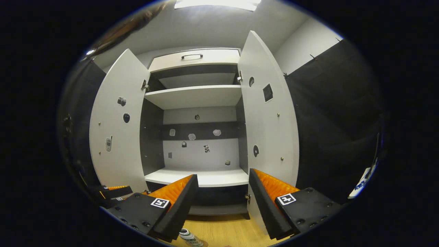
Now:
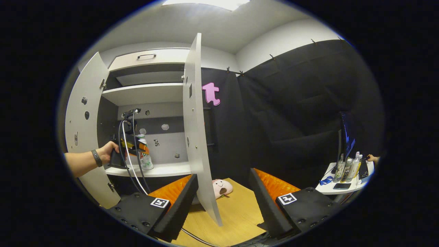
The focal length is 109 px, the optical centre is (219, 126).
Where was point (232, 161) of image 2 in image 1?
hidden
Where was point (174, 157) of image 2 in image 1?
[224, 164]
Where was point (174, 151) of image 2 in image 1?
[225, 158]
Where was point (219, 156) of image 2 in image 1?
hidden
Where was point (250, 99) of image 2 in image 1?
[298, 102]
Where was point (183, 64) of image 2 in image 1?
[235, 65]
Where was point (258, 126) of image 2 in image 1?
[307, 132]
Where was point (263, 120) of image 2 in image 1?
[313, 125]
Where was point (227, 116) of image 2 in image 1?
hidden
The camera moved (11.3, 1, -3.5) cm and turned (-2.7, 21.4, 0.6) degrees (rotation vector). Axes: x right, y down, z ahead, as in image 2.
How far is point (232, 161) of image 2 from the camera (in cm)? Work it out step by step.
In image 1: hidden, so can't triangulate
Depth ≈ 126.1 cm
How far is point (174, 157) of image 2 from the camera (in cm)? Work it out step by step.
In image 1: (224, 164)
Lens distortion: too large to triangulate
Depth ≈ 79.1 cm
